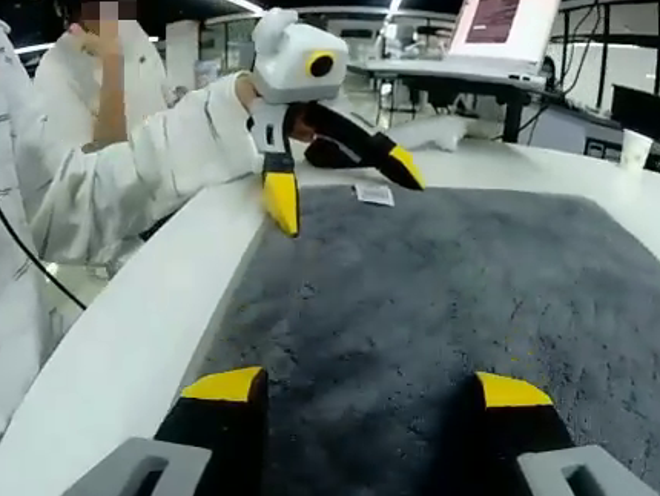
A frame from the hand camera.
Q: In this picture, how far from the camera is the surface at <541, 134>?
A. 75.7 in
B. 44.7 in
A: A
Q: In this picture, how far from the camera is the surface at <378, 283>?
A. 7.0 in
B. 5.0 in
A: A
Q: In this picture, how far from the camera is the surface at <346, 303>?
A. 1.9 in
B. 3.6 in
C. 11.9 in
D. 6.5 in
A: D
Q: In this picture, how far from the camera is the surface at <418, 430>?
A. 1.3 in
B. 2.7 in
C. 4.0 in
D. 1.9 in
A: C
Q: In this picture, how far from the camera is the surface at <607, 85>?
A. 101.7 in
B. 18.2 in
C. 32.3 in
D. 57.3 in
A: A
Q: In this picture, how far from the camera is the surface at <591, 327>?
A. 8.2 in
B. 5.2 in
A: B
